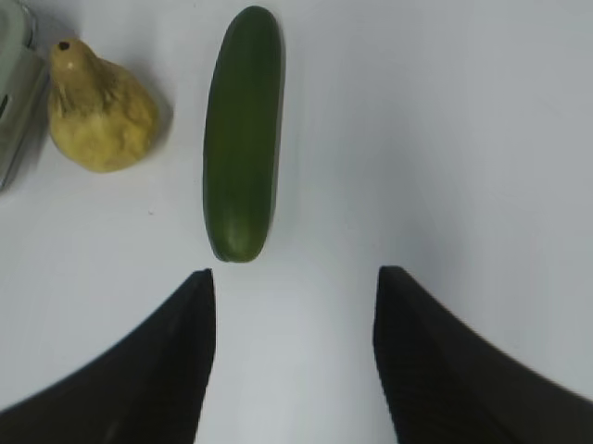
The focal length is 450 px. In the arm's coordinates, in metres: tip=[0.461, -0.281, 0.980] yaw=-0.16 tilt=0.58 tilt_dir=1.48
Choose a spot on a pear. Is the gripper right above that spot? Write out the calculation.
Pear: pixel (100, 111)
Spot straight below the gripper: (301, 283)
Gap right in the picture ≈ -0.119 m
Gap up in the picture ≈ 0.104 m
Picture right, in the arm's axes = (cos(yaw), sin(yaw)) = (cos(-0.16), sin(-0.16)) = (0.987, -0.159)
Picture up, in the arm's axes = (-sin(yaw), cos(yaw)) = (0.159, 0.987)
Move = gap right × picture right + gap up × picture up = -0.119 × (0.987, -0.159) + 0.104 × (0.159, 0.987) = (-0.101, 0.122) m
Target = tip + move = (0.461, -0.281) + (-0.101, 0.122) = (0.360, -0.159) m
Distance to move = √((-0.101)² + 0.122²) = 0.158 m
Lined up (within 0.02 m)? 0.158 ≥ 0.02, so no
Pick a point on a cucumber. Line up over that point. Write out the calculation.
Cucumber: pixel (242, 134)
Spot straight below the gripper: (301, 283)
Gap right in the picture ≈ -0.037 m
Gap up in the picture ≈ 0.095 m
Picture right, in the arm's axes = (cos(yaw), sin(yaw)) = (cos(-0.16), sin(-0.16)) = (0.987, -0.159)
Picture up, in the arm's axes = (-sin(yaw), cos(yaw)) = (0.159, 0.987)
Move = gap right × picture right + gap up × picture up = -0.037 × (0.987, -0.159) + 0.095 × (0.159, 0.987) = (-0.021, 0.100) m
Target = tip + move = (0.461, -0.281) + (-0.021, 0.100) = (0.440, -0.181) m
Distance to move = √((-0.021)² + 0.100²) = 0.102 m
Already lined up (within 0.02 m)? 0.102 ≥ 0.02, so no
